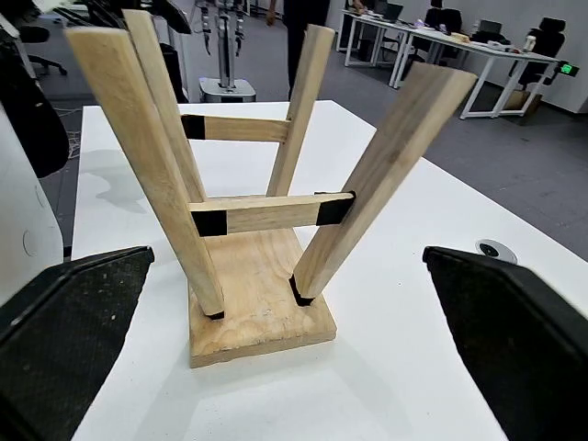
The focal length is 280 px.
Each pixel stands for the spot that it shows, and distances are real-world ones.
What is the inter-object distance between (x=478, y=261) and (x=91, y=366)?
10.4cm

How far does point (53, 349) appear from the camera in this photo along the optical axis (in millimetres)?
61

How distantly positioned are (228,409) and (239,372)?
0.082 ft

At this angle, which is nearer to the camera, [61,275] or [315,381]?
[61,275]

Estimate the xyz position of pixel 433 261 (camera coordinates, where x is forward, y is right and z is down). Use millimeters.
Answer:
(92, 47, 7)

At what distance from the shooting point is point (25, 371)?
2.14 inches

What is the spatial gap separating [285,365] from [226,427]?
5.7 centimetres

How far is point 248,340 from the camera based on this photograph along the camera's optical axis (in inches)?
8.43

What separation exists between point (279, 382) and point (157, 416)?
0.280 feet

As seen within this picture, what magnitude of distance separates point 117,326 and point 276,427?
0.154 meters

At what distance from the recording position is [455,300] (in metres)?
0.082

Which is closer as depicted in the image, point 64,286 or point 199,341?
point 64,286

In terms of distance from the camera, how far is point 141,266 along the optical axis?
3.67 inches

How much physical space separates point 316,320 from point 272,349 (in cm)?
4.3

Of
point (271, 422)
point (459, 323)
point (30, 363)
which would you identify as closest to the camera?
point (30, 363)

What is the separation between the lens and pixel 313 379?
216 mm

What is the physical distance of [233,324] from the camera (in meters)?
0.222

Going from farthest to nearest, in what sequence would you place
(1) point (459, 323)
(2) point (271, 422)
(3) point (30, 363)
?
1. (2) point (271, 422)
2. (1) point (459, 323)
3. (3) point (30, 363)

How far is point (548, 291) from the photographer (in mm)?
61

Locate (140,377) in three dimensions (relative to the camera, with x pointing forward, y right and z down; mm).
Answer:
(205, -110, 101)

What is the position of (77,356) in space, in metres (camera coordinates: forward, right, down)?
(0.068, -0.052, 0.029)

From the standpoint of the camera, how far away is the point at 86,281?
0.069 m

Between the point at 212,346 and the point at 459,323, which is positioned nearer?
the point at 459,323
